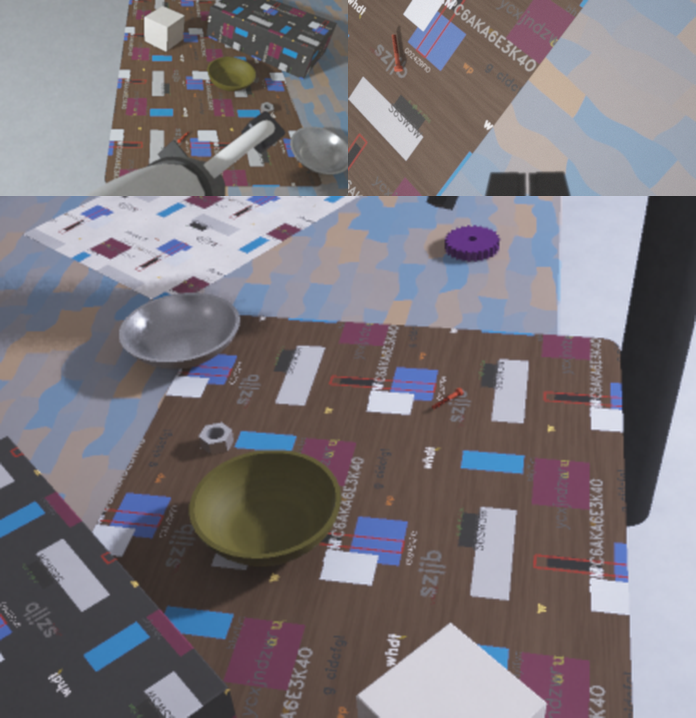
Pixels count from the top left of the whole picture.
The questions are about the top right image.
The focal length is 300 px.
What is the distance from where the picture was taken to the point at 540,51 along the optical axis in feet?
0.598

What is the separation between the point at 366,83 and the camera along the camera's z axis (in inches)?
8.75

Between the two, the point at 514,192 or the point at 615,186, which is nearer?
the point at 514,192

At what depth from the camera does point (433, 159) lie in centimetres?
20.0

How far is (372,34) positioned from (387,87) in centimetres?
4.3

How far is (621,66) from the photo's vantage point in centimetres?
16.7

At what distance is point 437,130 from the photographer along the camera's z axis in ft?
0.659

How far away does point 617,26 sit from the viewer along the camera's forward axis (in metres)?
0.169

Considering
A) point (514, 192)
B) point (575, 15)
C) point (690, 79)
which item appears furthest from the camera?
point (575, 15)

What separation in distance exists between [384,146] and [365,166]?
0.022 m

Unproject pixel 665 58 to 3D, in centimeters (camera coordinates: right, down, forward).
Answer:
(7.7, -2.1, 16.1)

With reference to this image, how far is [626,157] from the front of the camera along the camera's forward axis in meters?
0.163

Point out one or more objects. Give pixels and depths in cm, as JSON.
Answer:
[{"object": "bolt", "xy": [396, 54], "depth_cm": 21.1}]

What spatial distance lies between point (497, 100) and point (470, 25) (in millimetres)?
54

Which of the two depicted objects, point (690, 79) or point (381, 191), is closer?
point (690, 79)

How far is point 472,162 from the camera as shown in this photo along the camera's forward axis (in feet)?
0.628

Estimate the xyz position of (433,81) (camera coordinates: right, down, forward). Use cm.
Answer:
(-6.1, -1.1, 20.5)

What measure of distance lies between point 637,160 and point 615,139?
1.6cm
